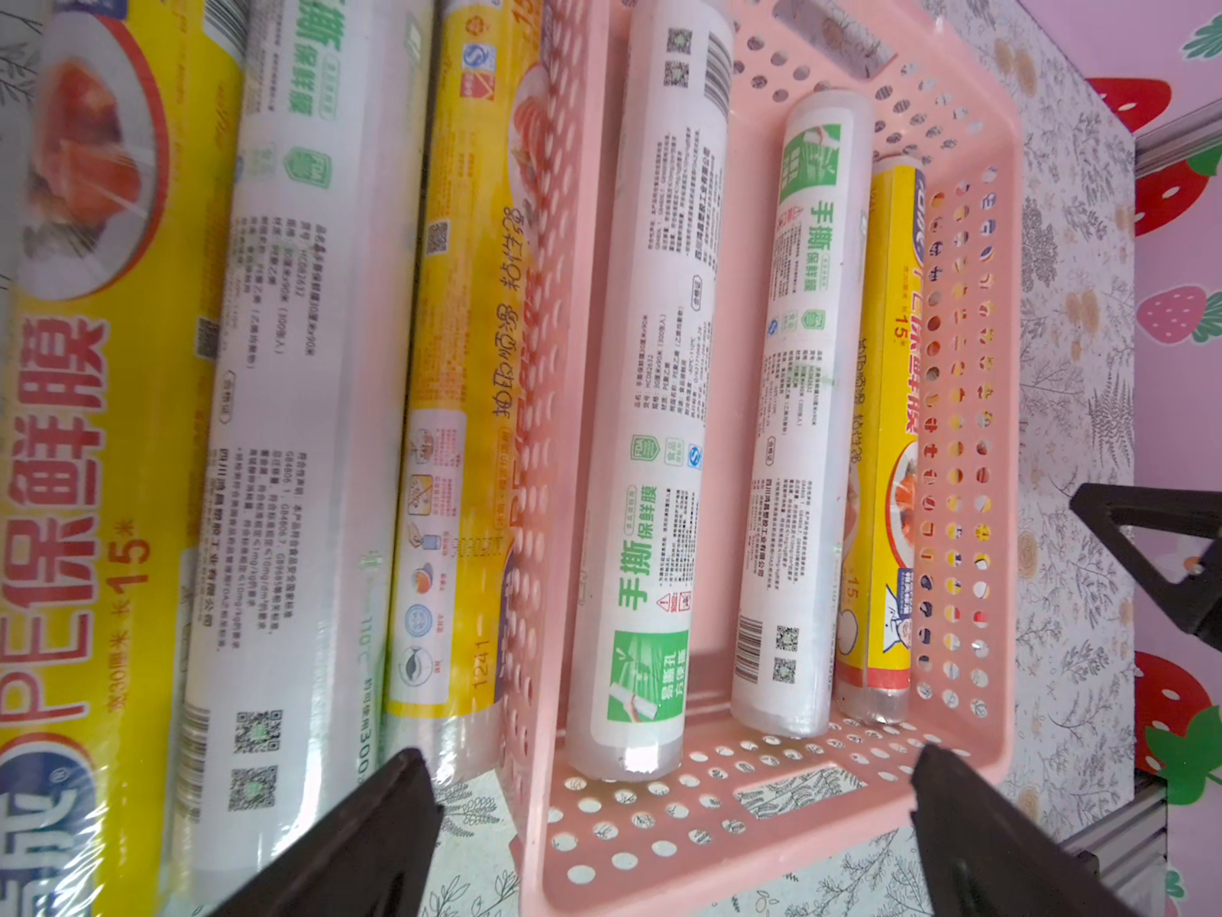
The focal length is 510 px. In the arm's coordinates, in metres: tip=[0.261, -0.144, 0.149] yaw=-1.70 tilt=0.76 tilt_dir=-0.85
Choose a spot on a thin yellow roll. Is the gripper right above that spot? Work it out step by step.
Thin yellow roll: pixel (468, 399)
Going straight down, the gripper lands at: (533, 647)
Offset right in the picture ≈ -0.023 m
Offset up in the picture ≈ 0.080 m
Picture right, in the arm's axes = (cos(yaw), sin(yaw)) = (cos(-1.70), sin(-1.70)) = (-0.129, -0.992)
Picture up, in the arm's axes = (-sin(yaw), cos(yaw)) = (0.992, -0.129)
Move = offset right · picture right + offset up · picture up = -0.023 · (-0.129, -0.992) + 0.080 · (0.992, -0.129) = (0.082, 0.012) m
Target = tip + move = (0.261, -0.144) + (0.082, 0.012) = (0.343, -0.132) m
Length of the move = √(0.082² + 0.012²) = 0.083 m
Lined up (within 0.02 m)? 0.083 ≥ 0.02, so no
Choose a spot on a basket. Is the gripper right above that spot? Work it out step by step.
Basket: pixel (800, 857)
Going straight down, the gripper lands at: (533, 647)
Offset right in the picture ≈ 0.086 m
Offset up in the picture ≈ -0.073 m
Picture right, in the arm's axes = (cos(yaw), sin(yaw)) = (cos(-1.70), sin(-1.70)) = (-0.129, -0.992)
Picture up, in the arm's axes = (-sin(yaw), cos(yaw)) = (0.992, -0.129)
Move = offset right · picture right + offset up · picture up = 0.086 · (-0.129, -0.992) + (-0.073) · (0.992, -0.129) = (-0.084, -0.076) m
Target = tip + move = (0.261, -0.144) + (-0.084, -0.076) = (0.177, -0.220) m
Length of the move = √((-0.084)² + (-0.076)²) = 0.113 m
Lined up (within 0.02 m)? 0.113 ≥ 0.02, so no
